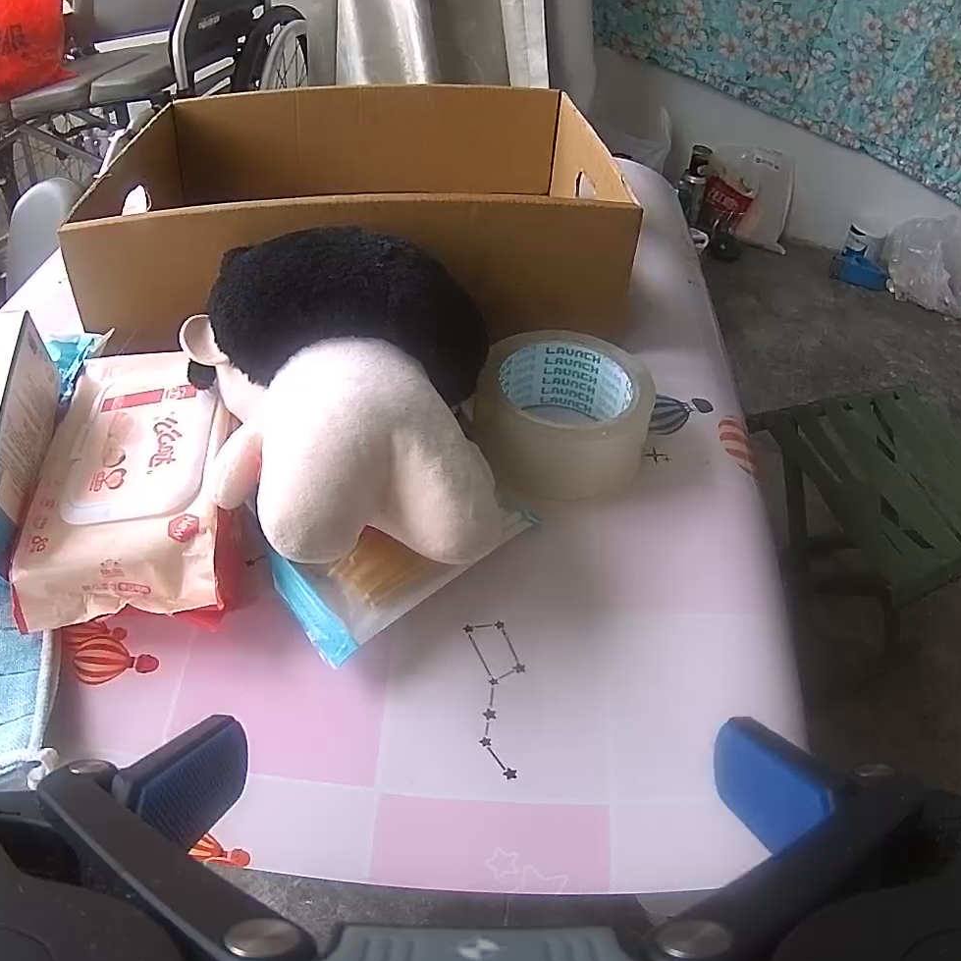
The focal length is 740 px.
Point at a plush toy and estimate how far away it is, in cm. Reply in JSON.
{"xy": [340, 344], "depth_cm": 33.9}
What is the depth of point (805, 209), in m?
1.697
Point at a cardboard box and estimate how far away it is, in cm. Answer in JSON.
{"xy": [291, 162], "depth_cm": 63.3}
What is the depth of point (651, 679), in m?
0.350
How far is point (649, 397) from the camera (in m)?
0.409
